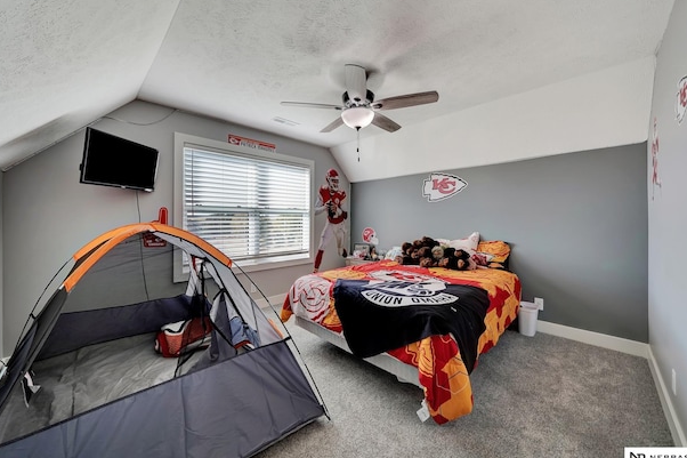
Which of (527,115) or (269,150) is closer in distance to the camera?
(527,115)

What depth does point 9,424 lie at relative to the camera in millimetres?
1066

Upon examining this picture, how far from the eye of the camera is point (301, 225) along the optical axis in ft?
14.0

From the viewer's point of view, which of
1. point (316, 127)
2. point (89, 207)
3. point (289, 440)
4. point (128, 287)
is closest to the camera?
point (289, 440)

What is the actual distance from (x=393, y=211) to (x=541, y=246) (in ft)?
6.73

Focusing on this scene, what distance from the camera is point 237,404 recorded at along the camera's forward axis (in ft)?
4.55

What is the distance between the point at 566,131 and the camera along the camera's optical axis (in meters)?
2.62

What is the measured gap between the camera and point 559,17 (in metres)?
1.60

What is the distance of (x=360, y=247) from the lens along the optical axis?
4.68 metres

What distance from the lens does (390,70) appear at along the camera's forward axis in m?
2.16

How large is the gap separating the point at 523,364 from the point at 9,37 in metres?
3.58

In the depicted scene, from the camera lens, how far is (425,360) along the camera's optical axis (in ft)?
4.98

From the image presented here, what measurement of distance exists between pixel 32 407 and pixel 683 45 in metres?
3.80

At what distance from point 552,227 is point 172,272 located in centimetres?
385

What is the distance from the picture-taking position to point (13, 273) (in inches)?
86.3

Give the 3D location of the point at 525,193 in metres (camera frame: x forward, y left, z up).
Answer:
(3.07, -2.14, 0.42)

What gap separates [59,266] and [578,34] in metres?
4.50

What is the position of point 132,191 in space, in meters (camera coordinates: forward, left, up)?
(2.72, 2.20, 0.40)

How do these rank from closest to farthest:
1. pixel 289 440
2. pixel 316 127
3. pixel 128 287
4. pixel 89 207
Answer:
pixel 289 440 → pixel 128 287 → pixel 89 207 → pixel 316 127

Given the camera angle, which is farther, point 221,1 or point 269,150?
point 269,150

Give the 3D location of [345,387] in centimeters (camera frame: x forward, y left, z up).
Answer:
(194, -1, -116)

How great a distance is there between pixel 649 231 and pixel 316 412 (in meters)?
3.10

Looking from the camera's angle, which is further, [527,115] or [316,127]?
[316,127]
